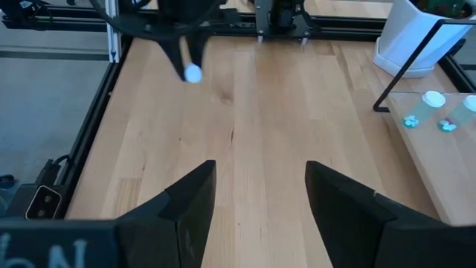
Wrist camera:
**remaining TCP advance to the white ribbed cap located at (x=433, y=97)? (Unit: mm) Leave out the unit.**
241

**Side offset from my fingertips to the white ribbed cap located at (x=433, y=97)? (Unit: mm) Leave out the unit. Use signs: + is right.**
271

